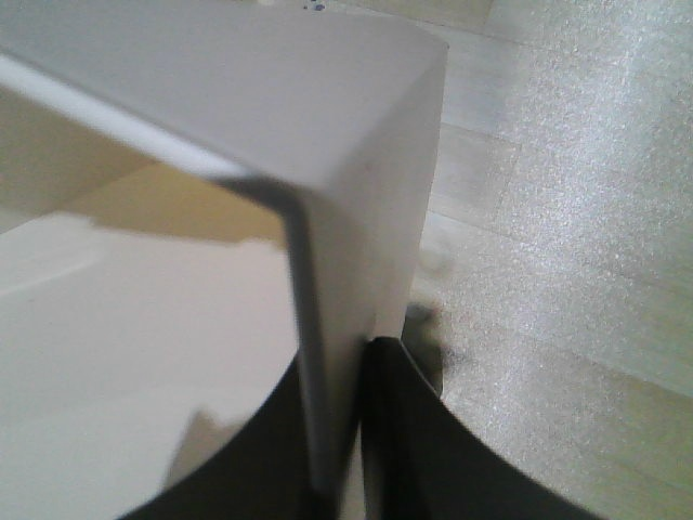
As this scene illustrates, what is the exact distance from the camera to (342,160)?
0.240 feet

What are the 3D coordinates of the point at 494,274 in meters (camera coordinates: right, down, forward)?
(0.209, 0.044, 0.776)

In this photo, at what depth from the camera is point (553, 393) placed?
2.489 feet

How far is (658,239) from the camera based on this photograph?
0.712 meters

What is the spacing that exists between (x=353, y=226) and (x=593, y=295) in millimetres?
738

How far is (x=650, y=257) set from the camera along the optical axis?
0.716m

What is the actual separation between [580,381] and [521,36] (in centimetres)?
48.5

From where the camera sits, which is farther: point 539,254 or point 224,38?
point 539,254

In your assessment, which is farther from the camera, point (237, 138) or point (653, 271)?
point (653, 271)

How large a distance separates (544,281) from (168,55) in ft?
2.422

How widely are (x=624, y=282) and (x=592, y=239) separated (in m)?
0.068

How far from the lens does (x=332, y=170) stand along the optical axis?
7.0 centimetres

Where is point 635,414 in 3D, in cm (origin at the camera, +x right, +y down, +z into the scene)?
(38.3, 22.9, 72.9)

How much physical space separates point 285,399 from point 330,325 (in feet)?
0.052

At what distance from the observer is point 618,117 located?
719mm

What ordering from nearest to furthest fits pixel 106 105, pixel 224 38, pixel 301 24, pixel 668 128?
pixel 106 105 → pixel 224 38 → pixel 301 24 → pixel 668 128

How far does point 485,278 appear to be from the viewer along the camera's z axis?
780 millimetres

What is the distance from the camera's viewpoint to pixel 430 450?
0.074 metres

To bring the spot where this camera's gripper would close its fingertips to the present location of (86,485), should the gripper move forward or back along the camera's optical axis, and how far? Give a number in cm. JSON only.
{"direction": "forward", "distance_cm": 10.8}

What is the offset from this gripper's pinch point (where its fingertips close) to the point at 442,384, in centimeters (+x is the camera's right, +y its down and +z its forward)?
(13.9, 18.0, 68.8)

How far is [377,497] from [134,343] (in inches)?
8.70

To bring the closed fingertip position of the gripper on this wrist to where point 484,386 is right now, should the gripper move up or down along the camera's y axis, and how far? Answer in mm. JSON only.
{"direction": "down", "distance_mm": 178}

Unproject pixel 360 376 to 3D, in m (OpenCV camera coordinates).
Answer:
(0.002, 0.026, 0.105)

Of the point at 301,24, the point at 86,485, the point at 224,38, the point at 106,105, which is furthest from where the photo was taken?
the point at 86,485

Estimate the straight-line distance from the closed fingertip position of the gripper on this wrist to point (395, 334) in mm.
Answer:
61

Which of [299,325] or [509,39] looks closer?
[299,325]

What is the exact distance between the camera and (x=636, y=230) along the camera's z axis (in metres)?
0.720
